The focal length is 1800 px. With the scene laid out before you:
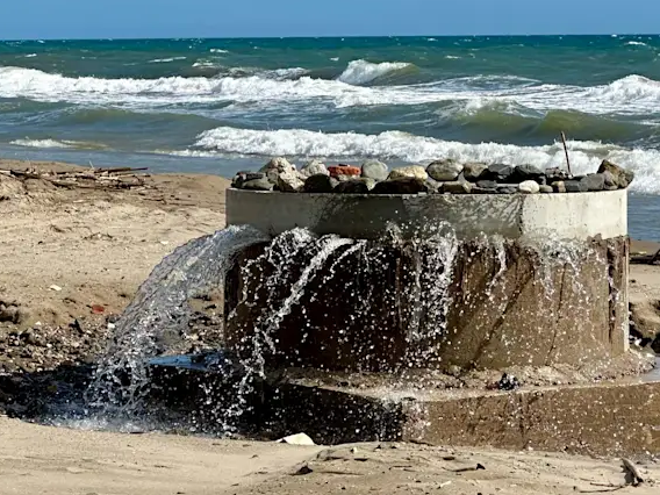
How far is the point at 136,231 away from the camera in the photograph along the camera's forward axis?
12.9 meters

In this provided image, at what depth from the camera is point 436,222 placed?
697 centimetres

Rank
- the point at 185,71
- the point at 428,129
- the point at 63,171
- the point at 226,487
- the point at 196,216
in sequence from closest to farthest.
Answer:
1. the point at 226,487
2. the point at 196,216
3. the point at 63,171
4. the point at 428,129
5. the point at 185,71

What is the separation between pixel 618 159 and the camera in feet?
71.4

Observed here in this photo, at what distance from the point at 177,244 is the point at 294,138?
1508 centimetres

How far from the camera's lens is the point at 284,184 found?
24.2ft

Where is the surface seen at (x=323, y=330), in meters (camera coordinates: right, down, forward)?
(-0.02, 0.33, 7.14)

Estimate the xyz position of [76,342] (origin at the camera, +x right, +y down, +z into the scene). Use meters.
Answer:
(-1.31, 0.49, 9.36)

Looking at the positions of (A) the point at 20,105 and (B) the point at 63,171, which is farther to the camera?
(A) the point at 20,105

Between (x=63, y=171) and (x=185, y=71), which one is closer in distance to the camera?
(x=63, y=171)

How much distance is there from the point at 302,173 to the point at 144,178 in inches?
378

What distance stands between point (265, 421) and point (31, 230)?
5959mm

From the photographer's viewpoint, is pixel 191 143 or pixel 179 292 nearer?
pixel 179 292

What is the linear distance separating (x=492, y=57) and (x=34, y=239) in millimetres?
51404

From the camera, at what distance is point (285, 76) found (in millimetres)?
51054

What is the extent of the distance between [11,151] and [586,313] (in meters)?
17.4

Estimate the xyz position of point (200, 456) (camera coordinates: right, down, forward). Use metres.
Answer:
(-0.46, 0.74, 6.40)

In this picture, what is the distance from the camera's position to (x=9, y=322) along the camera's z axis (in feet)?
31.5

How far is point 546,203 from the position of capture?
23.1 ft

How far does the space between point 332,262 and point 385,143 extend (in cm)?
2009

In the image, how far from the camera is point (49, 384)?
27.3 feet

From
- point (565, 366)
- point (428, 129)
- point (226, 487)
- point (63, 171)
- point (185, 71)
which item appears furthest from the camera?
point (185, 71)

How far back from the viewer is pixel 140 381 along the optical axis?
7692mm
